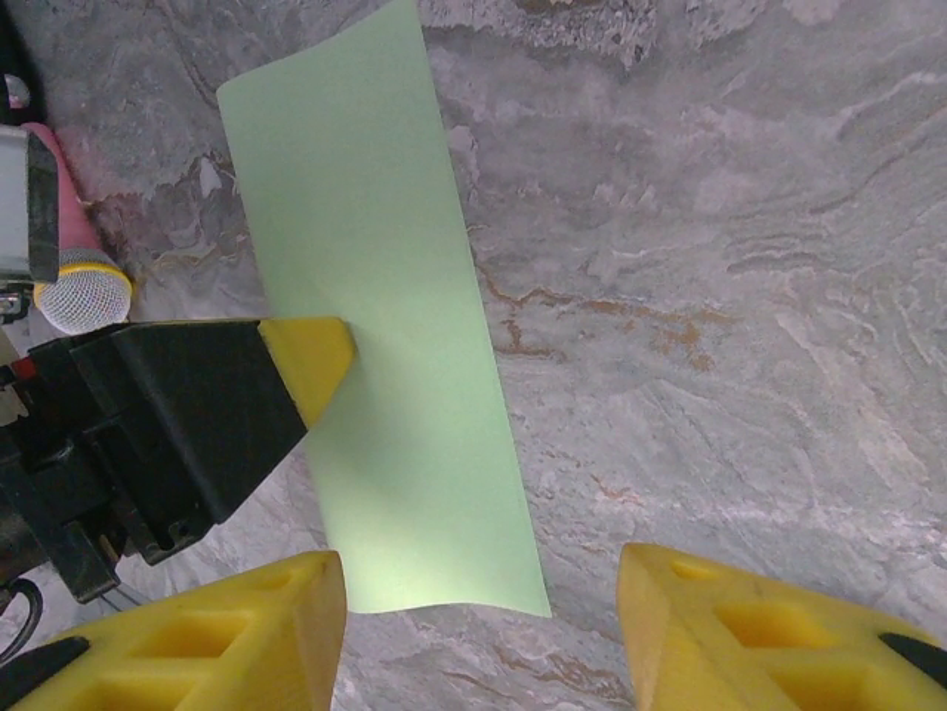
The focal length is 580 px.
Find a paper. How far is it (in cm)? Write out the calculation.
Position in the image: (333, 126)
Endpoints: (315, 47), (440, 602)
Size in the image = sqrt((440 - 315)**2 + (602 - 47)**2) = 569 px
Physical size ~ 20.9 cm
Distance = focal length * physical size / size in the image = 580 * 20.9 / 569 = 21.3 cm
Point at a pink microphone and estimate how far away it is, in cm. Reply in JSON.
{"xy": [91, 295], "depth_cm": 34.9}
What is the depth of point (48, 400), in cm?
15.8
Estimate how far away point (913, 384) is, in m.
0.106
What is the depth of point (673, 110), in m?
0.125
